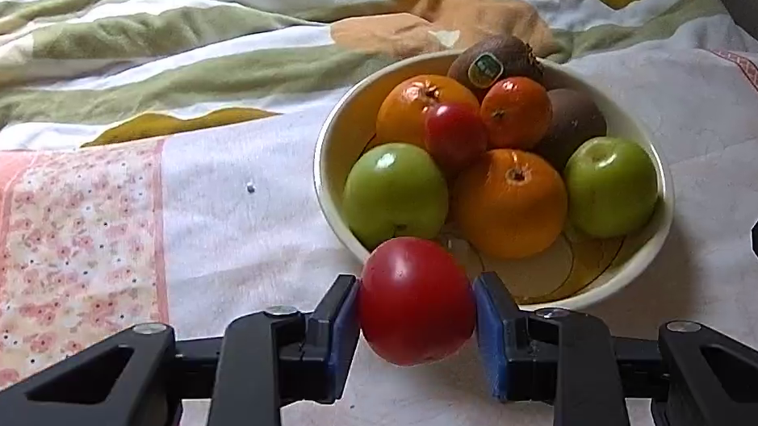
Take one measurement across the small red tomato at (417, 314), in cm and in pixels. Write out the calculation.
Actual span ≈ 3.1 cm
Opposite edges: (399, 237), (428, 361)
Span in pixels = √((428 − 399)² + (361 − 237)²) = 127 px
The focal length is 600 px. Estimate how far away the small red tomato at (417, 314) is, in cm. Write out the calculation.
Depth = focal length × actual span ÷ span in pixels = 600 × 3.1 ÷ 127 = 14.6 cm
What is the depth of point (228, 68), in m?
0.691
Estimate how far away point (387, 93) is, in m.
0.375
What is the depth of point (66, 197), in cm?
33.3
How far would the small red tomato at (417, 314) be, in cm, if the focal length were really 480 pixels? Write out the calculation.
Depth = focal length × actual span ÷ span in pixels = 480 × 3.1 ÷ 127 = 11.7 cm
